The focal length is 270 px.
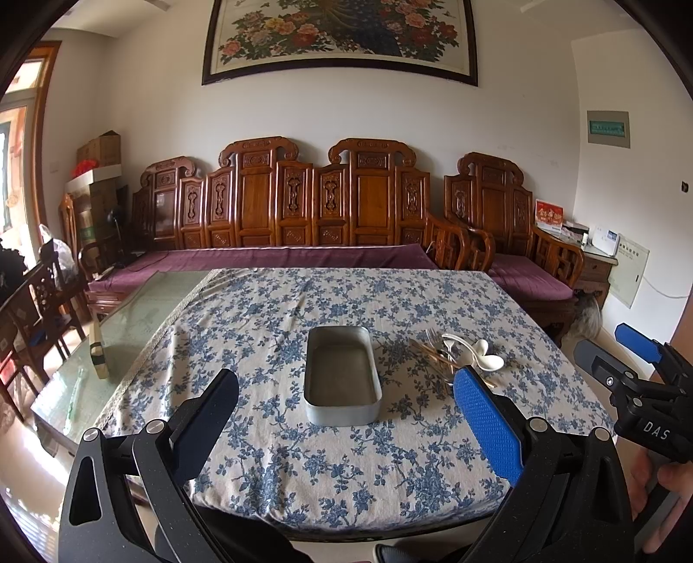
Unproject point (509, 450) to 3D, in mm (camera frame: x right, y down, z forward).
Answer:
(53, 50, 63)

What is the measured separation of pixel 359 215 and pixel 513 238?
3.478 ft

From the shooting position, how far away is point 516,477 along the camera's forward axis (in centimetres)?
5.4

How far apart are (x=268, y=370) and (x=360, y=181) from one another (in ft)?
4.243

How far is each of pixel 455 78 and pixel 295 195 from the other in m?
1.325

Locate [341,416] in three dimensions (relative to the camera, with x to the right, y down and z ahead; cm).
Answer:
(-0.6, 18.6, 37.8)

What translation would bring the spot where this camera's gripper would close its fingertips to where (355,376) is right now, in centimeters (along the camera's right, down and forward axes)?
(1.9, 12.2, 36.7)

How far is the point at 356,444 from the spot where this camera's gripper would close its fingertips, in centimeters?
30.5

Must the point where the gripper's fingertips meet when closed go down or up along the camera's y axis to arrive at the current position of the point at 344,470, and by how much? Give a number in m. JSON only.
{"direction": "down", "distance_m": 0.216}

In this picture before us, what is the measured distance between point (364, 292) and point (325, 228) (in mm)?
854

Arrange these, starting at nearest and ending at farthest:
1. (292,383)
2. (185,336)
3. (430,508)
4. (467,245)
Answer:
(430,508) < (292,383) < (185,336) < (467,245)

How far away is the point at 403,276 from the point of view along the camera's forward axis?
91.0 cm

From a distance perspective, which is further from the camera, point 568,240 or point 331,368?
point 568,240

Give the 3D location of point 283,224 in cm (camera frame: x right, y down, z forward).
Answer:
(-37.7, -42.0, 152.8)

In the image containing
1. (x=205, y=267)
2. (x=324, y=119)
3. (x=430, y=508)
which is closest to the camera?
(x=430, y=508)

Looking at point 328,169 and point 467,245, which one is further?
point 328,169

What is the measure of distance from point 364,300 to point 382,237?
89.2cm

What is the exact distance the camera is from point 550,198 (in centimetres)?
148.9

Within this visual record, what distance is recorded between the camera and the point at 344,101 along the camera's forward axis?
4.297 ft

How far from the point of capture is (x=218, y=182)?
4.781 ft

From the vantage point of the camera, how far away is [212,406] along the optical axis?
88mm

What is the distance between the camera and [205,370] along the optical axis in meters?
0.486

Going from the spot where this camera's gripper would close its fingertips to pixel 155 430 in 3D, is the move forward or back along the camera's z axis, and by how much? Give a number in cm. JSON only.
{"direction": "back", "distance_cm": 6.8}

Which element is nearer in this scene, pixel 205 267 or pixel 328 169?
pixel 205 267

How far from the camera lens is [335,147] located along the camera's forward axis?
1402mm

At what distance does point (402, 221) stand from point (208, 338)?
4.215 ft

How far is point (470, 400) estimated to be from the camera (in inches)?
3.84
